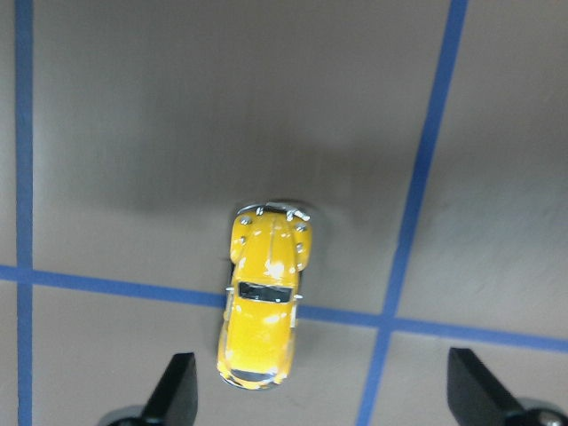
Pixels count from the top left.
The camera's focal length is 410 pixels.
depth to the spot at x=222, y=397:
11.3in
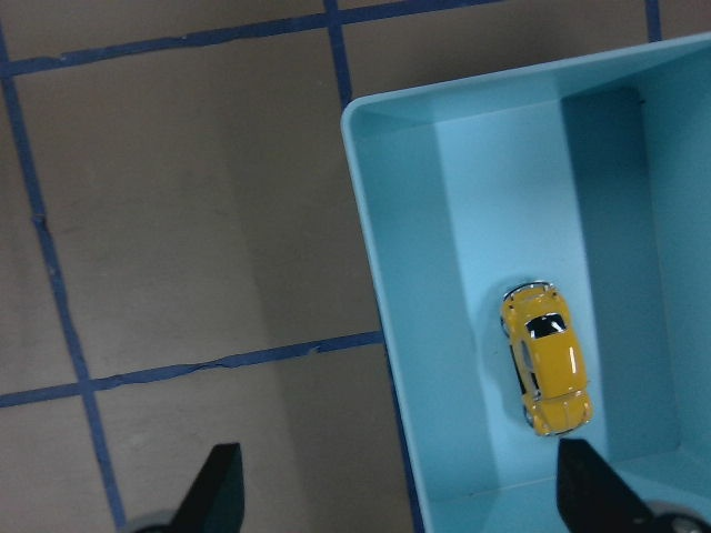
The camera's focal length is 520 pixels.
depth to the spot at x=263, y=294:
15.6in
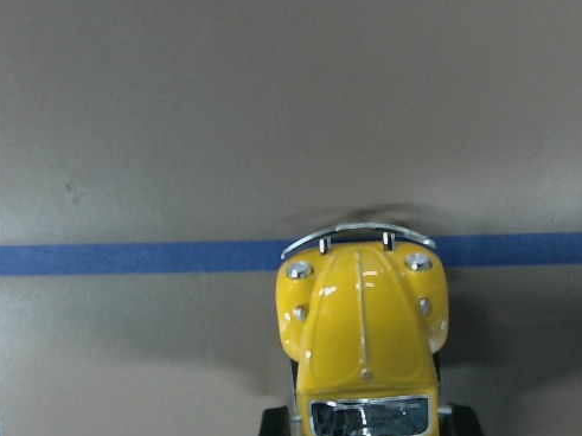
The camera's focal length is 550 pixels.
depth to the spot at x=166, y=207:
6.9in
